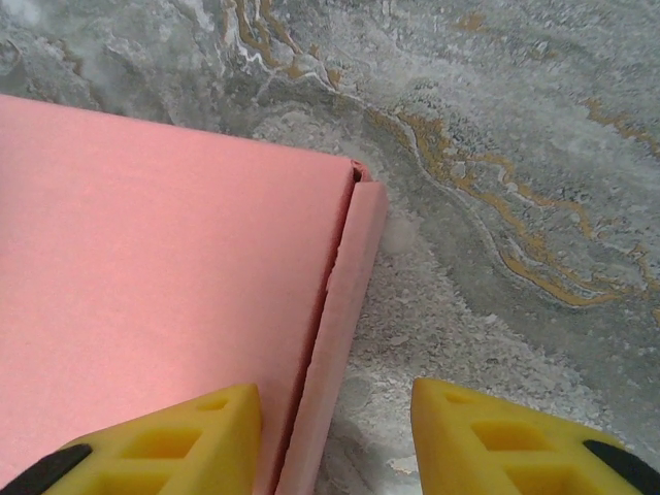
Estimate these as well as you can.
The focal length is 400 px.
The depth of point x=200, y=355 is 10.0 cm.
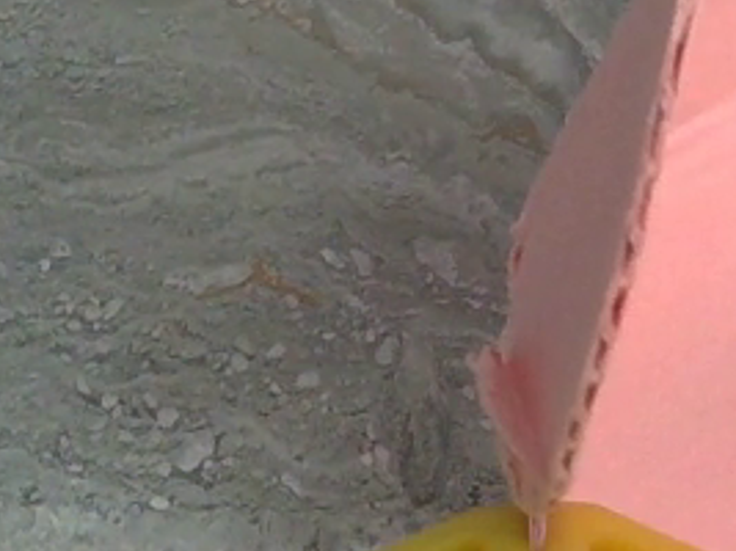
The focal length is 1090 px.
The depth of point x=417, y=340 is 20.5 cm.
